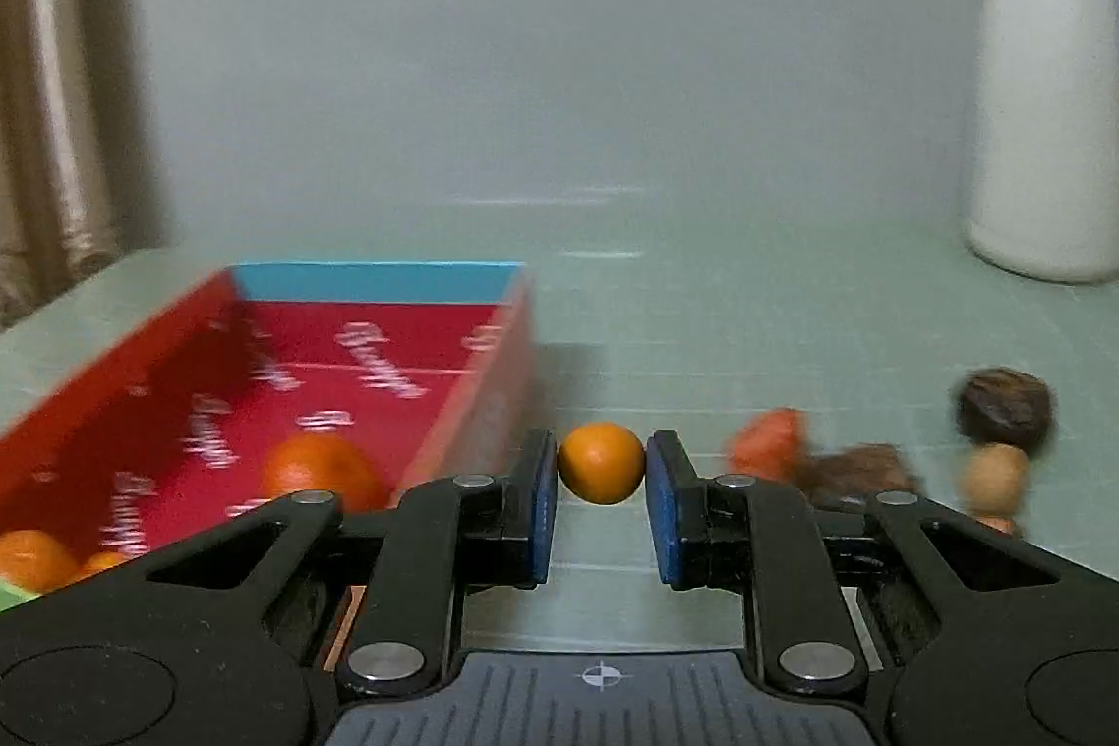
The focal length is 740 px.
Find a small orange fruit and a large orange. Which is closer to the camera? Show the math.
Small orange fruit: pixel (600, 455), depth ≈ 13.7 cm
Large orange: pixel (316, 460), depth ≈ 23.0 cm
Compare the depths: 13.7 < 23.0
Closer to the camera: small orange fruit
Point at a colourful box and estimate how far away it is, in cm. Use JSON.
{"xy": [403, 358], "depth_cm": 36.6}
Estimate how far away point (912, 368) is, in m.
0.342
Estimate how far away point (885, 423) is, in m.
0.302
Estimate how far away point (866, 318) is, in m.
0.401
